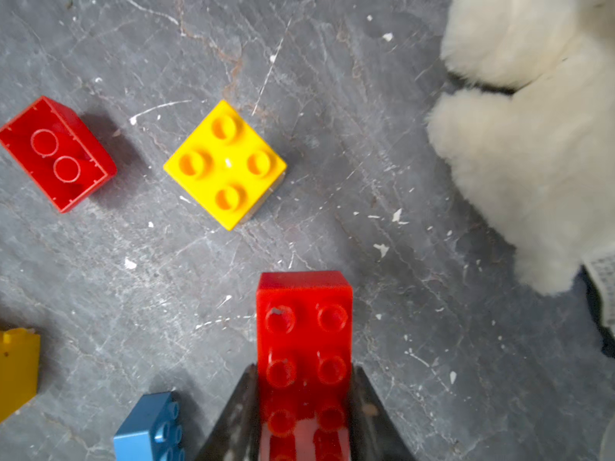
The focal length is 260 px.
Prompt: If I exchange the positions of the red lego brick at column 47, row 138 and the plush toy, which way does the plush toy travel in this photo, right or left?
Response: left

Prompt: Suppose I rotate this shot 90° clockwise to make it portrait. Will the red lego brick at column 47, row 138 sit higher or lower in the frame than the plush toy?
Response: higher

